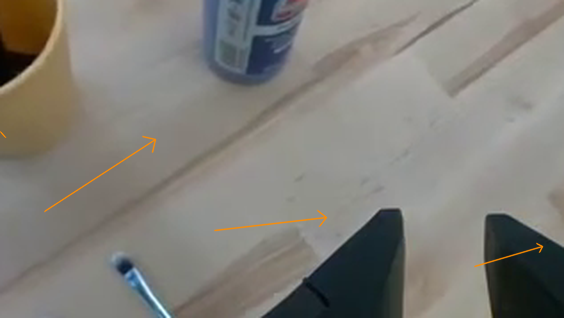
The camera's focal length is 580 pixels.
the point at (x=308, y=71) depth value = 34.6 cm
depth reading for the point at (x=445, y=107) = 35.3 cm
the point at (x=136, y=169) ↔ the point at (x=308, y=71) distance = 11.0 cm
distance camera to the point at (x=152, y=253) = 31.0 cm
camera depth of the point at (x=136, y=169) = 31.9 cm
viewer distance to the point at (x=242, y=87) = 33.8 cm
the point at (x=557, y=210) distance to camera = 34.6 cm
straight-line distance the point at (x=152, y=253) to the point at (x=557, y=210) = 24.2 cm
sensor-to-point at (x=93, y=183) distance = 31.5 cm
